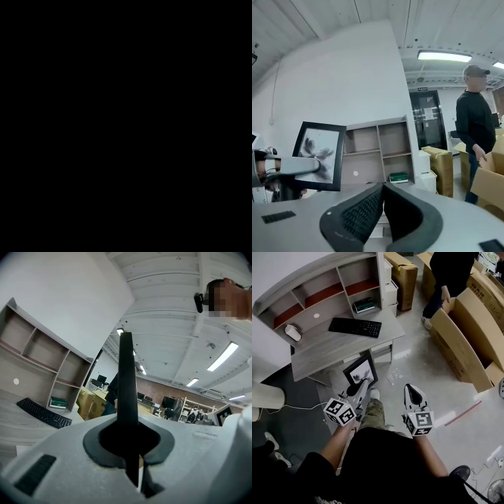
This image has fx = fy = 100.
From the lens, the point at (411, 149) is about 0.80 m away.
From the lens, the point at (449, 94) is about 3.48 m away.
From the lens, the point at (443, 107) is about 3.48 m away.
From the lens, the point at (303, 117) is about 1.09 m away.
From the lens, the point at (427, 139) is about 3.54 m away.
From the lens, the point at (312, 187) is about 0.16 m away.
The depth of the point at (438, 73) is 2.52 m.
